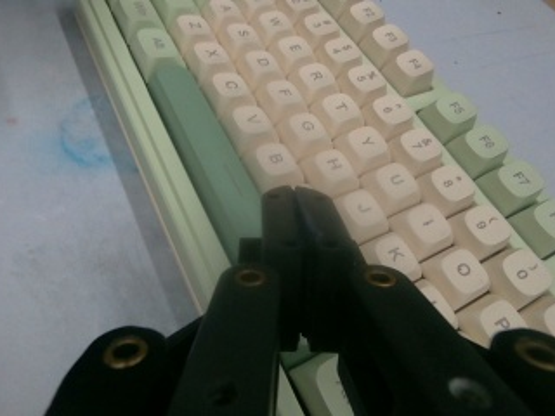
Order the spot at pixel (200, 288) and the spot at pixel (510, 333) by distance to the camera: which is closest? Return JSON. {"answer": "spot at pixel (510, 333)"}
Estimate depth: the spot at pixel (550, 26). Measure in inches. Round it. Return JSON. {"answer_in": 13}
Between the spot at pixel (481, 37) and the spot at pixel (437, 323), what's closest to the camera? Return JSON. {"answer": "spot at pixel (437, 323)"}
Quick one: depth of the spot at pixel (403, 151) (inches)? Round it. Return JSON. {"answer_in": 6}
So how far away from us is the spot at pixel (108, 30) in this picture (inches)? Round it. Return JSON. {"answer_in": 6}
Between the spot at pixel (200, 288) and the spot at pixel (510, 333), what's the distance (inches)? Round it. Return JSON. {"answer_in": 3}
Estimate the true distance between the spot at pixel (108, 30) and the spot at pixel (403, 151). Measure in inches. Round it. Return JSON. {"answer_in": 5}
